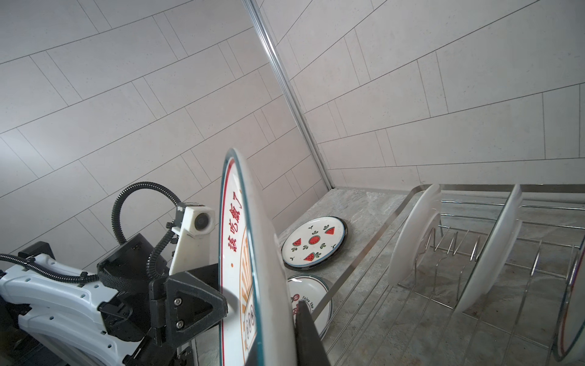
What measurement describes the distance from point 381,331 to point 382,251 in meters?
0.18

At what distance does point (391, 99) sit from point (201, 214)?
0.56m

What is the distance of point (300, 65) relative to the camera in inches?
29.16

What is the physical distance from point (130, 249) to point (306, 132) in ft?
2.52

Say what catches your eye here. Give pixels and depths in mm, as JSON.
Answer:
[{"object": "watermelon plate", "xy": [313, 242], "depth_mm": 632}]

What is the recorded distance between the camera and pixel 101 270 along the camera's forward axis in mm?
275

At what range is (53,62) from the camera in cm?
55.9

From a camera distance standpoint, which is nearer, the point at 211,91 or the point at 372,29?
the point at 372,29

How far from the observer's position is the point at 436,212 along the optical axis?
13.21 inches

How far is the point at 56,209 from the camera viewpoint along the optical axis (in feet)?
1.90

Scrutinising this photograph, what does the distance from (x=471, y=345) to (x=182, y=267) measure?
404 millimetres

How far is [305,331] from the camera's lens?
0.07m

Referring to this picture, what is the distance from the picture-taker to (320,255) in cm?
56.9

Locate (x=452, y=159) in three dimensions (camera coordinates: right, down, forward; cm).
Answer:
(43.2, -8.8, 51.8)

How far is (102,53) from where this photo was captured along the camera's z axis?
1.976 ft

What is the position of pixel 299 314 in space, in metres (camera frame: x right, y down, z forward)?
(0.007, 0.045, 0.084)

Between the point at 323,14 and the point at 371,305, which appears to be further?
the point at 323,14

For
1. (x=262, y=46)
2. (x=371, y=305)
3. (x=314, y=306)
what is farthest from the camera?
(x=262, y=46)
